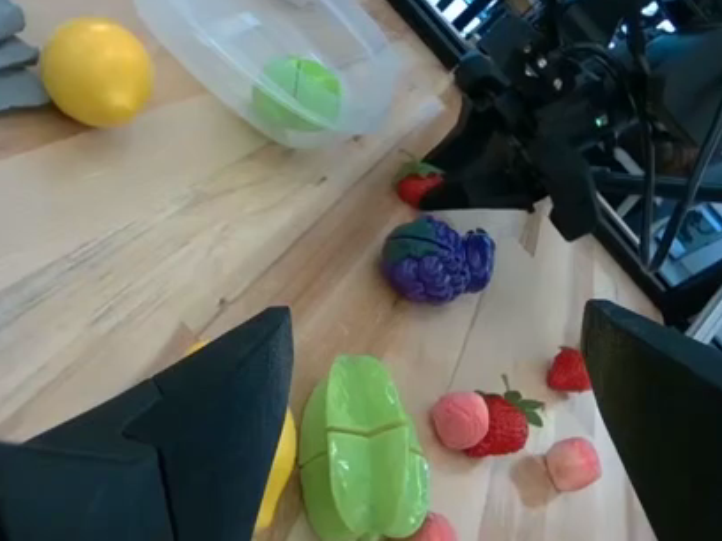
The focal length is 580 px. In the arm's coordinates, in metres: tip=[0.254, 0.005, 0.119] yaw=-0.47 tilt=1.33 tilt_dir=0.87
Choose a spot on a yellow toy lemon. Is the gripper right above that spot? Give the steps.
Yellow toy lemon: pixel (96, 64)
Where the gripper would land: (108, 539)
Gap right in the picture ≈ -0.085 m
Gap up in the picture ≈ 0.147 m
Picture right, in the arm's axes = (cos(yaw), sin(yaw)) = (cos(-0.47), sin(-0.47)) = (0.892, -0.453)
Picture up, in the arm's axes = (-sin(yaw), cos(yaw)) = (0.453, 0.892)
Move = gap right × picture right + gap up × picture up = -0.085 × (0.892, -0.453) + 0.147 × (0.453, 0.892) = (-0.009, 0.170) m
Goal = tip + move = (0.254, 0.005) + (-0.009, 0.170) = (0.245, 0.175) m
Length of the move = √((-0.009)² + 0.170²) = 0.170 m
Lined up (within 0.02 m)? 0.170 ≥ 0.02, so no
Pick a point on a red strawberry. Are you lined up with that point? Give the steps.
Red strawberry: pixel (512, 411)
Where the gripper would land: (108, 539)
Gap right in the picture ≈ 0.175 m
Gap up in the picture ≈ 0.107 m
Picture right, in the arm's axes = (cos(yaw), sin(yaw)) = (cos(-0.47), sin(-0.47)) = (0.892, -0.453)
Picture up, in the arm's axes = (-sin(yaw), cos(yaw)) = (0.453, 0.892)
Move = gap right × picture right + gap up × picture up = 0.175 × (0.892, -0.453) + 0.107 × (0.453, 0.892) = (0.205, 0.016) m
Goal = tip + move = (0.254, 0.005) + (0.205, 0.016) = (0.459, 0.021) m
Length of the move = √(0.205² + 0.016²) = 0.206 m
Lined up (within 0.02 m)? 0.206 ≥ 0.02, so no
